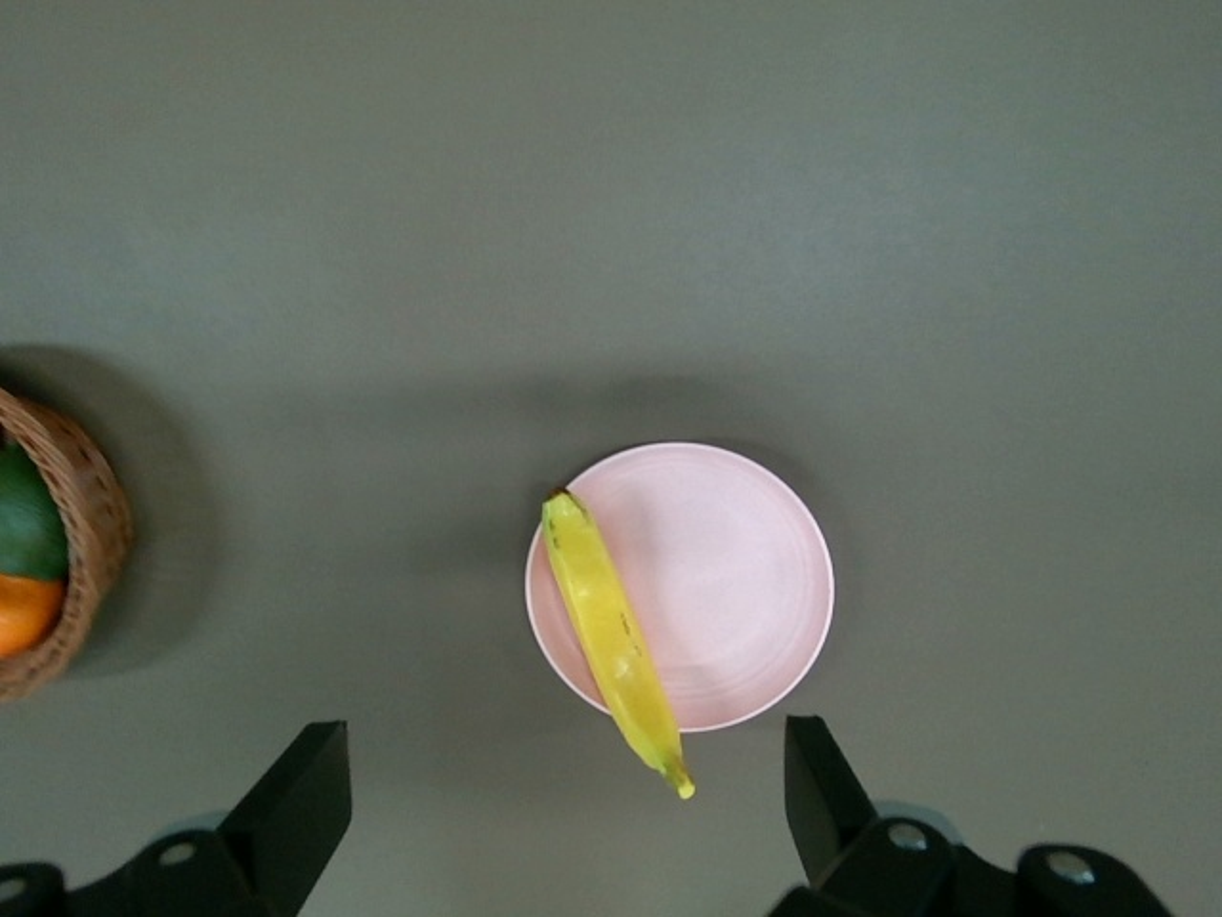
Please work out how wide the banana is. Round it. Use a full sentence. The banana is roughly 4 centimetres across.
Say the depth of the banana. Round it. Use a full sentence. The banana appears at a camera distance of 46 centimetres.
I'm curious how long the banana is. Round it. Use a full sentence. The maximum extent of the banana is roughly 19 centimetres.
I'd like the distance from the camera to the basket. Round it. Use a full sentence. As far as I can tell, the basket is 48 centimetres from the camera.
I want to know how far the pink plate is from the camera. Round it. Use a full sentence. Looking through the camera, the pink plate is about 48 centimetres away.
